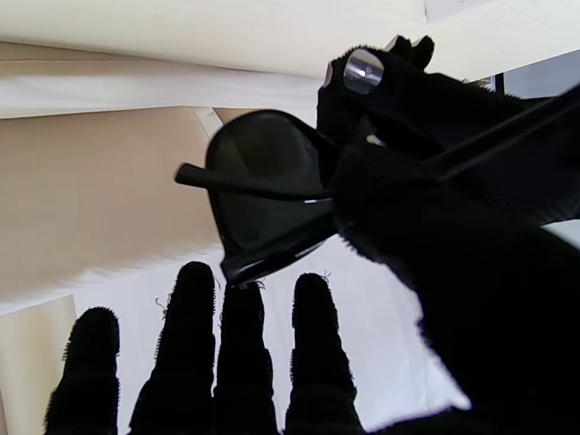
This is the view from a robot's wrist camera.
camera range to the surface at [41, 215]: 34.3cm
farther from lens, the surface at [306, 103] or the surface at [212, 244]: the surface at [306, 103]
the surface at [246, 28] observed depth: 41.0cm
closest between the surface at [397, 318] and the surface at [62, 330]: the surface at [62, 330]
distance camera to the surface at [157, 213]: 41.8cm
